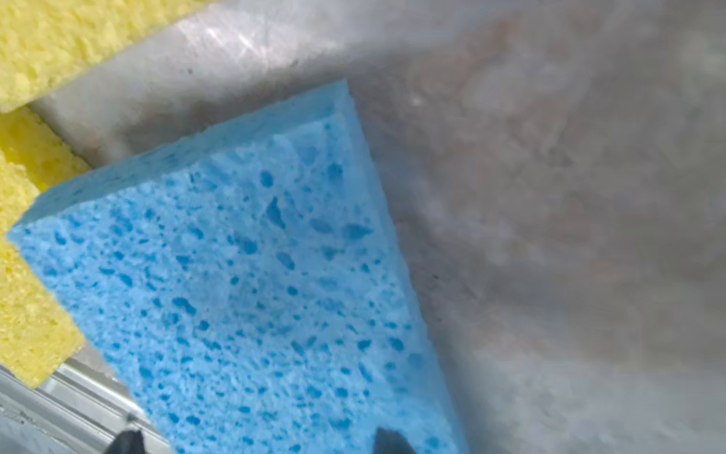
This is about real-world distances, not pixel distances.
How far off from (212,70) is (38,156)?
0.06m

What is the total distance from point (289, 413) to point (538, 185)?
0.07 m

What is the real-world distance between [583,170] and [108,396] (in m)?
0.20

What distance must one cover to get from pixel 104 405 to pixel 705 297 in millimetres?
220

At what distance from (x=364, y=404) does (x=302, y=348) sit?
20mm

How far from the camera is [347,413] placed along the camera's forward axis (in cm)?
11.4

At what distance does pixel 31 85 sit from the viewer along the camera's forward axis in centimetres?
8.5

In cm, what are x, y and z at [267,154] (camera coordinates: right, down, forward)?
(-1.7, -1.2, 7.9)

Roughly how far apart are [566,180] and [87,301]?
99 mm

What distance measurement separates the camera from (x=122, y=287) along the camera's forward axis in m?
0.10

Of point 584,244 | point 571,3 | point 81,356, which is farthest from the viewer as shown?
point 81,356

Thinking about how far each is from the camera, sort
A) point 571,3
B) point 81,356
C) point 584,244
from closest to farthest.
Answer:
point 571,3
point 584,244
point 81,356

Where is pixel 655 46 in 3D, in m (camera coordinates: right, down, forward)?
(0.040, -0.024, 0.076)

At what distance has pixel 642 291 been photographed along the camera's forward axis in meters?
0.10

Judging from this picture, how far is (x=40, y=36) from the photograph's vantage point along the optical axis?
0.255ft

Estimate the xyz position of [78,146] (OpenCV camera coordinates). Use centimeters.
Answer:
(-7.7, -2.0, 11.5)

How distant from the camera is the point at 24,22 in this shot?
3.02 inches

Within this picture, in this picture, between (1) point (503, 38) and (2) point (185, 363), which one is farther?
(2) point (185, 363)

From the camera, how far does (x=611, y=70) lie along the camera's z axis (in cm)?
7.9

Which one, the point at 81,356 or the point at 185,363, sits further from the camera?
the point at 81,356

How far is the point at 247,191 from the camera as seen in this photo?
0.08 meters

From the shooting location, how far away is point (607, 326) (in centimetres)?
10.9

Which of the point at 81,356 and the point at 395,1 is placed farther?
the point at 81,356
